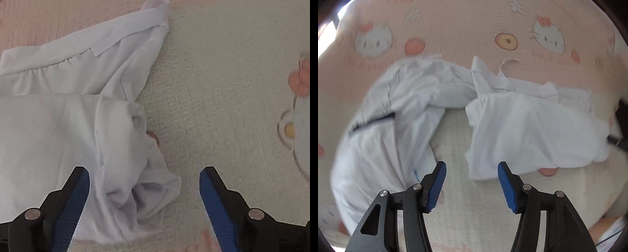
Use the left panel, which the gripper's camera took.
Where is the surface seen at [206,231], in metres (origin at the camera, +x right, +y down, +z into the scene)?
(0.044, 0.091, 0.171)

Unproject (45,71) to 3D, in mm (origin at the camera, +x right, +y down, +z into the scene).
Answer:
(-115, -56, 208)

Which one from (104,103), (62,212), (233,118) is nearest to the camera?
(62,212)

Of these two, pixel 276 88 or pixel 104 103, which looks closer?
pixel 104 103

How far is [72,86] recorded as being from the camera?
7.86 inches

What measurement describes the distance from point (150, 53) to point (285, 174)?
6.83 inches

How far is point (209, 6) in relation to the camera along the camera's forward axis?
0.761 feet

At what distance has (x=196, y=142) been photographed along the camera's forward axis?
19.5cm

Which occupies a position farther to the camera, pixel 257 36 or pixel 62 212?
pixel 257 36

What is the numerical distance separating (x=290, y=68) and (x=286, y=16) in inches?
3.17

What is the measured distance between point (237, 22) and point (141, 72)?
133 mm

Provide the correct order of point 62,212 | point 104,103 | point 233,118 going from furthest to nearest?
point 233,118 > point 104,103 > point 62,212

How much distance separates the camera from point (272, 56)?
0.694 ft

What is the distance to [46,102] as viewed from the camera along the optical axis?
0.160 m

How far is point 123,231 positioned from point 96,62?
0.507 ft

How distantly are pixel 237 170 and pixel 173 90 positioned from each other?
9.7cm

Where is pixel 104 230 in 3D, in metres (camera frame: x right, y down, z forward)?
(-0.033, 0.071, 0.136)

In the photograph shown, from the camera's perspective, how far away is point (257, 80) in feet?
0.677

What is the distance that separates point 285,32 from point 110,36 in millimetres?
208

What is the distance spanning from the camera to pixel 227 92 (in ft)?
0.675

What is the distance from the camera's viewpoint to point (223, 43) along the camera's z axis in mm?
220

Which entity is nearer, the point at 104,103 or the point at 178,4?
the point at 104,103

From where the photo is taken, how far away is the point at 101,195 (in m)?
0.133
